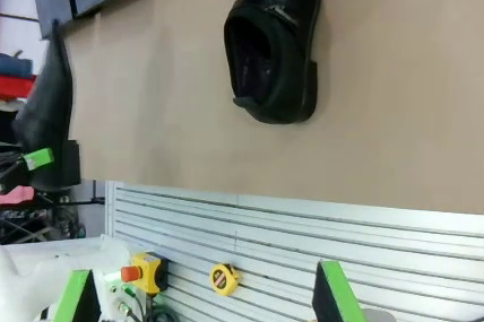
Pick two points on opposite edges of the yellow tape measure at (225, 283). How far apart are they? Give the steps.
Real size ≈ 6.1 cm
Edges: (225, 264), (225, 295)
Size in the image = 295 - 264 = 31 px
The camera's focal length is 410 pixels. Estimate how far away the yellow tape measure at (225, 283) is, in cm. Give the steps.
Distance from the camera = focal length × real size / size in the image = 410 × 6.1 / 31 = 80.7 cm
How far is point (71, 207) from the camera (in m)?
3.317
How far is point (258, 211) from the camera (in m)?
0.730
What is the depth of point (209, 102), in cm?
62.5
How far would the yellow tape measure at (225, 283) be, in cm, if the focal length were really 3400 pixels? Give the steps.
Distance from the camera = focal length × real size / size in the image = 3400 × 6.1 / 31 = 669.0 cm
